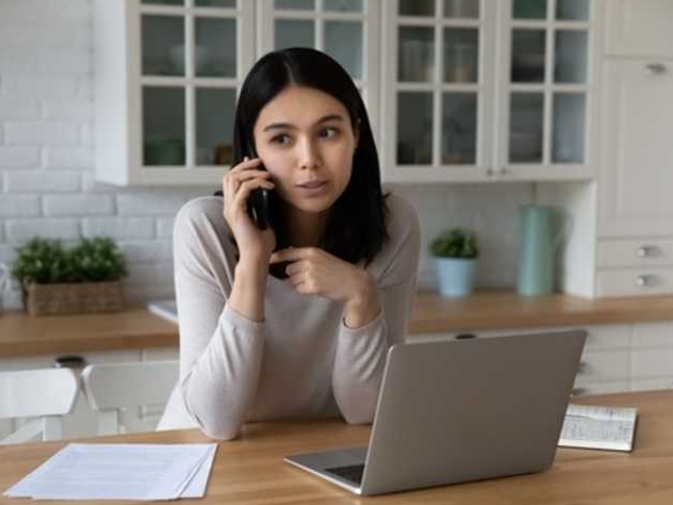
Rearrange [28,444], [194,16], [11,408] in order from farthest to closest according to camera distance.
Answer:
[194,16], [11,408], [28,444]

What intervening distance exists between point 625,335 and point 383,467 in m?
2.38

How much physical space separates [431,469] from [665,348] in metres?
2.43

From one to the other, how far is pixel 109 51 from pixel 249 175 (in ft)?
5.58

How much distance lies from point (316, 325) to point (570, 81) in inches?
84.6

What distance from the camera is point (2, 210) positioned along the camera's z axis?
3.57m

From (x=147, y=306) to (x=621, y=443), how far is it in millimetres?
2123

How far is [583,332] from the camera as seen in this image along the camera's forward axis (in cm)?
167

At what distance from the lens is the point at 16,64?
3.55 meters

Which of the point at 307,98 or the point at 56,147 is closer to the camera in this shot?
the point at 307,98

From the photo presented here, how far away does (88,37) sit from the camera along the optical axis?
3.63 metres

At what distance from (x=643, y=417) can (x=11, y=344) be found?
1.73 metres

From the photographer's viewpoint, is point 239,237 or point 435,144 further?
point 435,144

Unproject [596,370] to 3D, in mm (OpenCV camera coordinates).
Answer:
(861, 389, 3746)

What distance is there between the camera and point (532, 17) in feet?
12.6

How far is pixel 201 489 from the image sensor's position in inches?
62.3

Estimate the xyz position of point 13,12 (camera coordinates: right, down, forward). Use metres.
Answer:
(-1.01, -0.75, 3.53)

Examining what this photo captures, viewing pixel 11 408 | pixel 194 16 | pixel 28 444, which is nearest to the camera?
pixel 28 444

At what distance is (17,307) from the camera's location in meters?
3.58

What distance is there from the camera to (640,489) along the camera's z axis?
5.36 feet

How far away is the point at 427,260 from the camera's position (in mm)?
4110

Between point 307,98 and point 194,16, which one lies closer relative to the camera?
point 307,98

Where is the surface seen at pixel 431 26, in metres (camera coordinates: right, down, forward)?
(0.31, -0.74, 3.71)
